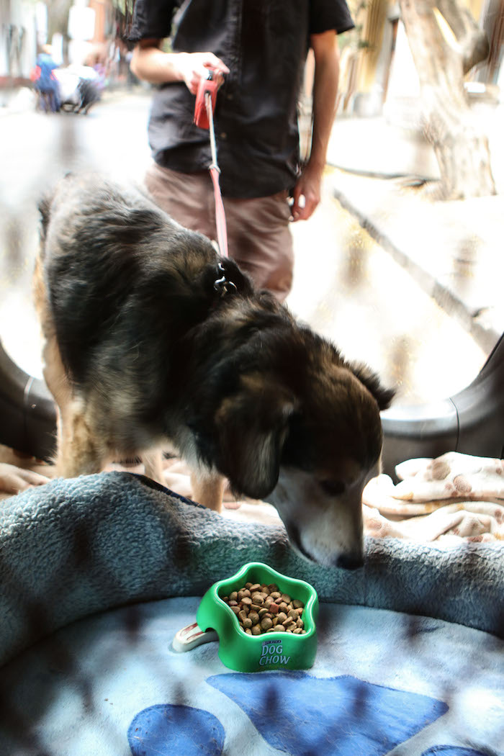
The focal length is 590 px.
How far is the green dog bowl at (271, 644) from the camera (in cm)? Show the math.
Endpoints: (196, 617), (317, 617)
Actual span ≈ 19.1 cm
Span in the image = 317 − 196 = 121 px
Depth = focal length × actual span / span in the image = 590 × 19.1 / 121 = 93.1 cm
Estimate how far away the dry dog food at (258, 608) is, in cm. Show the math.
Endpoints: (227, 605), (303, 603)
Actual span ≈ 12.7 cm
Span in the image = √((303 − 227)² + (605 − 603)²) = 76 px
Depth = focal length × actual span / span in the image = 590 × 12.7 / 76 = 98.6 cm
